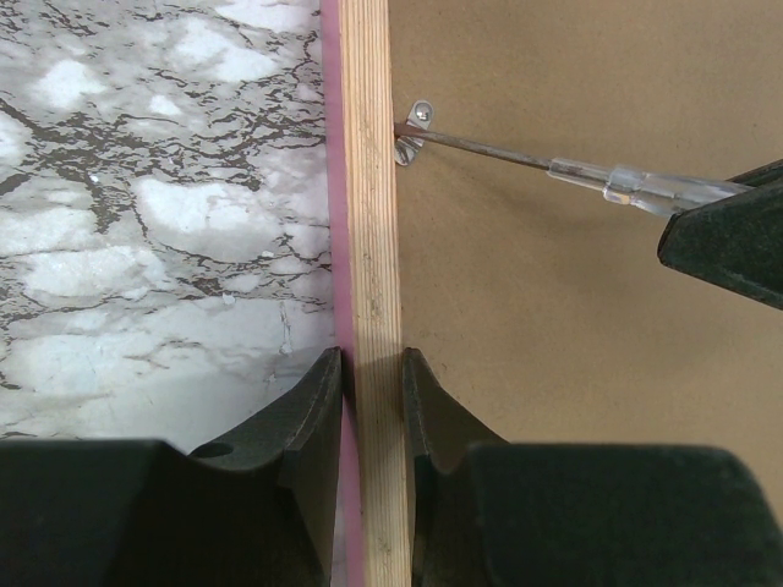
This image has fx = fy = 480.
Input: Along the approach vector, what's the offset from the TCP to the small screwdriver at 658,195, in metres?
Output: The small screwdriver at 658,195 is 0.013 m ahead.
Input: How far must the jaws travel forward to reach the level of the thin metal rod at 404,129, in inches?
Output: 2.2 in from the fingertips.
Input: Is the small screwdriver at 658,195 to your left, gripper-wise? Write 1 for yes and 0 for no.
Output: 0
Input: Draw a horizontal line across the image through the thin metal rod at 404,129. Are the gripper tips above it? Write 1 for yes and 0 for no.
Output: 0.
